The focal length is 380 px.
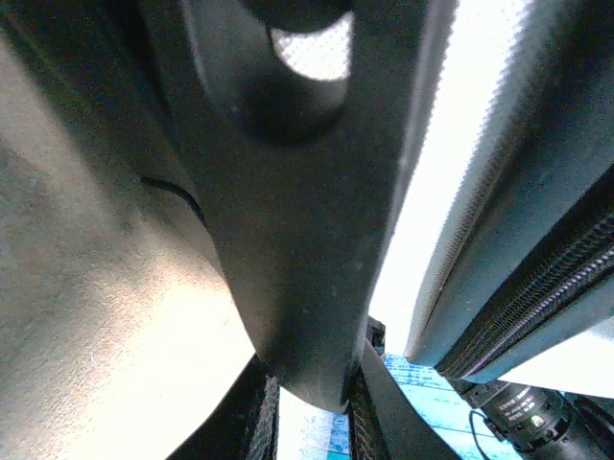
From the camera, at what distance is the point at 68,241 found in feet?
0.259

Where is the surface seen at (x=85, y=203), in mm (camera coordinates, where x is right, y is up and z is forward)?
(-49, 6, 82)

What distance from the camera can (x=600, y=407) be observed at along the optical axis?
0.972 ft

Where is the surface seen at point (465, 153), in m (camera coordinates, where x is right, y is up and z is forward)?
(0.028, 0.013, 0.065)

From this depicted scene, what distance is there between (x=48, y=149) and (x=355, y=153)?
6.4cm

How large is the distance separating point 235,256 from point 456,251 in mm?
57

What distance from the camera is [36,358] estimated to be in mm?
75

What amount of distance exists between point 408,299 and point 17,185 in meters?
0.106

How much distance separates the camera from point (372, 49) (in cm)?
3.6

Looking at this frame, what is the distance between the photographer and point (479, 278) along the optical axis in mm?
95

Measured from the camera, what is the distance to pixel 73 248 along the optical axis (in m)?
0.080

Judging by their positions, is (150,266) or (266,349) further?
(150,266)

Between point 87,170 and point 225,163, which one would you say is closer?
point 225,163

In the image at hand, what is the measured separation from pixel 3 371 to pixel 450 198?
91 mm

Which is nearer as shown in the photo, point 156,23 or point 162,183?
point 156,23

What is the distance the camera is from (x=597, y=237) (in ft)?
0.237

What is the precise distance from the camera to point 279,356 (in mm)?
73
